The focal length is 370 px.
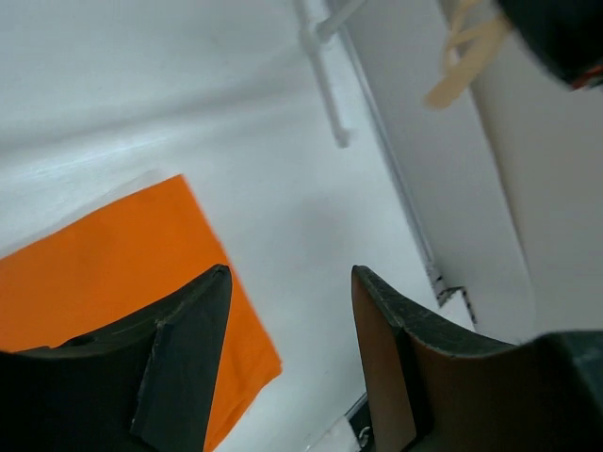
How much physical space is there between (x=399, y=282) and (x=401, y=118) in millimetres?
329

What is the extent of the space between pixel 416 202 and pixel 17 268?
0.684 meters

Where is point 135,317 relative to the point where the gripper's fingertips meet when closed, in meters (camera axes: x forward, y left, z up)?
(-0.059, 0.036, -0.005)

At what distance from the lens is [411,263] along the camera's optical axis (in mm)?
716

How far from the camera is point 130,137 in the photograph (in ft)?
1.399

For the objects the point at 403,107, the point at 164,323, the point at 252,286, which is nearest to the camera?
the point at 164,323

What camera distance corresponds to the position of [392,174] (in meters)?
0.731

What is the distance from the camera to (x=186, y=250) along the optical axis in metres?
0.423

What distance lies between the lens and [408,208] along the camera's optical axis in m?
0.762

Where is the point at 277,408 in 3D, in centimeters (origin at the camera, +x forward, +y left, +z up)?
(49.2, 3.6, -23.8)

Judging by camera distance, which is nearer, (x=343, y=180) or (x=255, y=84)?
(x=255, y=84)

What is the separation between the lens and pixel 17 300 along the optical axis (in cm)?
32.4

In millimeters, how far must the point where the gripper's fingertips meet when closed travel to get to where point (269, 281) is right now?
370

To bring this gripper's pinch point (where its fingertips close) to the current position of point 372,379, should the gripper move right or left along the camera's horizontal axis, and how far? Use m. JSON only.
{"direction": "right", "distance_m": 0.026}

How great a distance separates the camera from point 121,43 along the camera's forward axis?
0.436 meters

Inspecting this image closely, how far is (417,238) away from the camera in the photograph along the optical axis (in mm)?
764

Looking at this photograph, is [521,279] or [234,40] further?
[521,279]

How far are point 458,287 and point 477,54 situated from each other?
0.600m

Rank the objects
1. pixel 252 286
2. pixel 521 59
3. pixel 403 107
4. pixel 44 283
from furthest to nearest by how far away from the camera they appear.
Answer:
pixel 403 107, pixel 521 59, pixel 252 286, pixel 44 283

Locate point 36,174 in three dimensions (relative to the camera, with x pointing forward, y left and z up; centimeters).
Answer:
(36.4, 26.8, 5.7)

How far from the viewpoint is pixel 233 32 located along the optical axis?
0.539m

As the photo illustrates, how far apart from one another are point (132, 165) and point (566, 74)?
16.91 inches

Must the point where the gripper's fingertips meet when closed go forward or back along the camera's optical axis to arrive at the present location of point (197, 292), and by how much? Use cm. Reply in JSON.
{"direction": "back", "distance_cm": 4.1}

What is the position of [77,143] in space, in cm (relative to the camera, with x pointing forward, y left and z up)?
(39.2, 24.3, 9.4)

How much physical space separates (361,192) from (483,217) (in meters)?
0.263

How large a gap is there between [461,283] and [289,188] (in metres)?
0.470

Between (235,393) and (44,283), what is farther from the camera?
(235,393)
